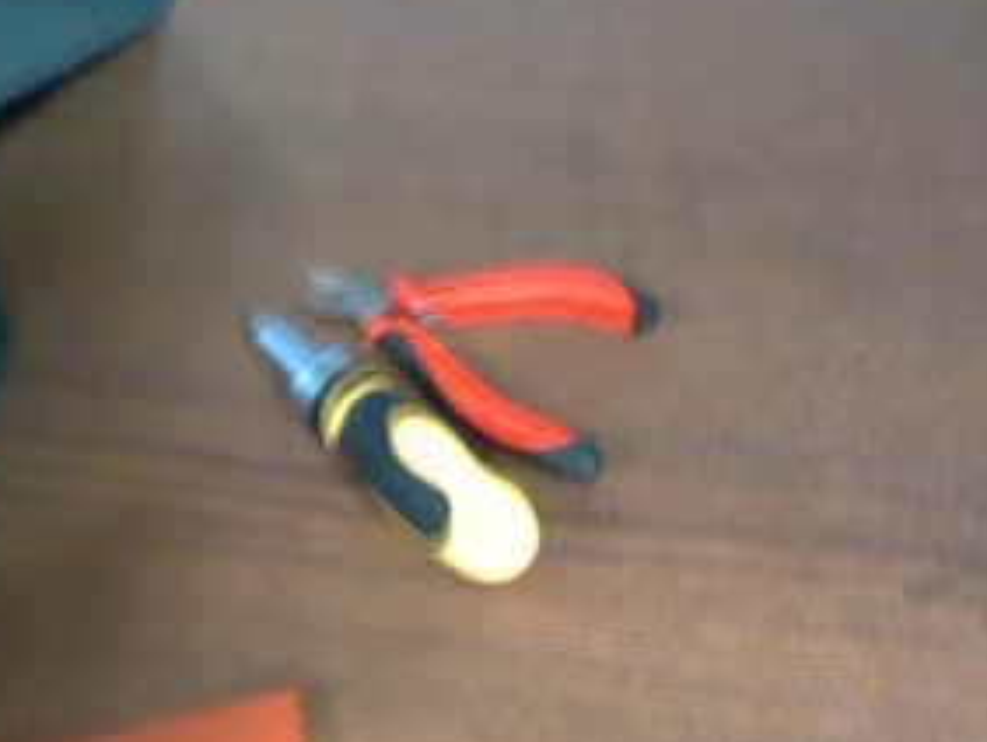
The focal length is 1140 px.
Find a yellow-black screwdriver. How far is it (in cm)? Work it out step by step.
Position in the image: (463, 505)
Endpoints: (357, 475), (424, 408)
Apparent size = √((424 - 357)² + (475 - 408)²) = 95 px
Physical size ≈ 2.6 cm
Distance from the camera = focal length · physical size / apparent size = 1140 · 2.6 / 95 = 31.2 cm
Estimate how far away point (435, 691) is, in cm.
29.7
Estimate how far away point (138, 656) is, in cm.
30.9
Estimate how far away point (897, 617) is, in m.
0.30
